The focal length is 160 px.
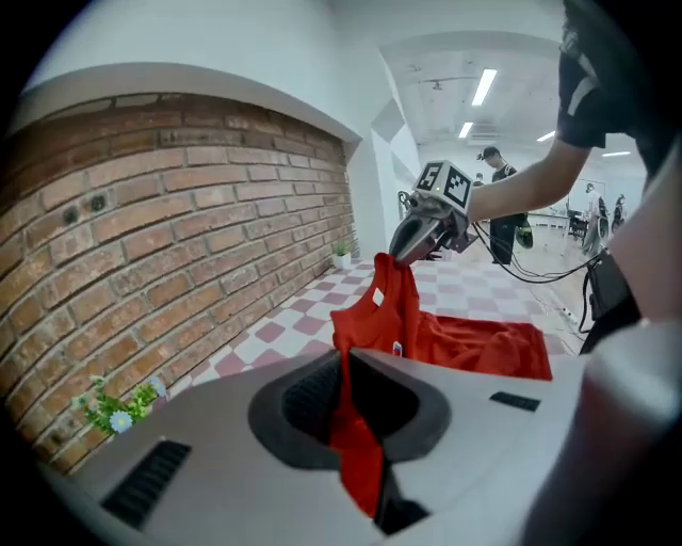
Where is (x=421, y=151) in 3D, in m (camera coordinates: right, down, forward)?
(2.634, -4.020, 4.327)

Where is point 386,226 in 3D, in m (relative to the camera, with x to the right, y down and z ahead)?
(0.270, -0.281, 0.959)

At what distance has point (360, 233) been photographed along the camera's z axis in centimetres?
103.2

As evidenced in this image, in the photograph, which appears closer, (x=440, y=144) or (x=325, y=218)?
(x=325, y=218)

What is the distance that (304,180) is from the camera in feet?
2.01

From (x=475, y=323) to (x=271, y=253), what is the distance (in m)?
0.60

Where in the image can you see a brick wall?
(159, 213)

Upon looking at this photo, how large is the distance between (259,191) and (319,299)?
40.9 cm

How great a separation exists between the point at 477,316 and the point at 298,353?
445 mm

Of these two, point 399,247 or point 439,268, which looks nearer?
point 399,247

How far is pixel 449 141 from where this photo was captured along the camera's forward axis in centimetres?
373.3

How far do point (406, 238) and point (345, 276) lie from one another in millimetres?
403

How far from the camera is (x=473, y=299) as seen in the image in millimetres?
385

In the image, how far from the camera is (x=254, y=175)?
0.42 m

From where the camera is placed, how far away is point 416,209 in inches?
10.87

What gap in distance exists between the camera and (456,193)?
20.5 cm

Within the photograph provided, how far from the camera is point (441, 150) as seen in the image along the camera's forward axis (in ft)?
13.12

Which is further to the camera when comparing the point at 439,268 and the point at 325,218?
the point at 325,218
